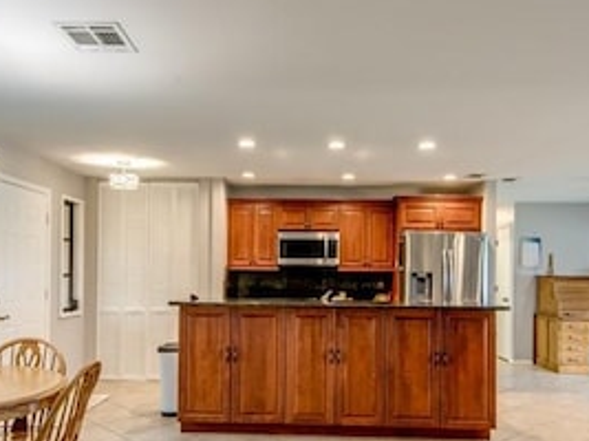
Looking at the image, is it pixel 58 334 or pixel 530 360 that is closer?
pixel 58 334

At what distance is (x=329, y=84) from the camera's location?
133 inches

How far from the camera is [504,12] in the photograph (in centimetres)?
243

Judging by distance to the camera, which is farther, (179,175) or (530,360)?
(530,360)

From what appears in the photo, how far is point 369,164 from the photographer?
5.86 m

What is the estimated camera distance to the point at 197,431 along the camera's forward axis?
14.6 ft

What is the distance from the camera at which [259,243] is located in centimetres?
695

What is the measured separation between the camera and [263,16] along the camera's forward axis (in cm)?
248

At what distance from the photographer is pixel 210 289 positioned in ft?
21.9

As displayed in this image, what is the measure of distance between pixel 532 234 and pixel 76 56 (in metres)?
7.34

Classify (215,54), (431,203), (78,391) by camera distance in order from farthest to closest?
(431,203) → (215,54) → (78,391)

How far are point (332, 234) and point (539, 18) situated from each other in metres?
4.58

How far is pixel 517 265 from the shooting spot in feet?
27.5

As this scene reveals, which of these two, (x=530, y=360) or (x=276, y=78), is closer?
(x=276, y=78)

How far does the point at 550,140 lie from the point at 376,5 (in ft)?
9.66

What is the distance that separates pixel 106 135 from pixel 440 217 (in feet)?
13.3

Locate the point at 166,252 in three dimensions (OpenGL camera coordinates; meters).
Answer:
(-1.55, -0.41, -6.70)

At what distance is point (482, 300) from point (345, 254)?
1704mm

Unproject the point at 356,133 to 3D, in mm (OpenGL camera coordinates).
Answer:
(493, 683, -4554)

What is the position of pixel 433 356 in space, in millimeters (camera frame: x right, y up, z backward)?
(1099, -1090, -4367)

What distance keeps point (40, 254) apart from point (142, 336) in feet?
5.79

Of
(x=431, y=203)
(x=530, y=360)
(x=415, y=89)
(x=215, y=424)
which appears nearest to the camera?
(x=415, y=89)

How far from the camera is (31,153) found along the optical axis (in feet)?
17.4
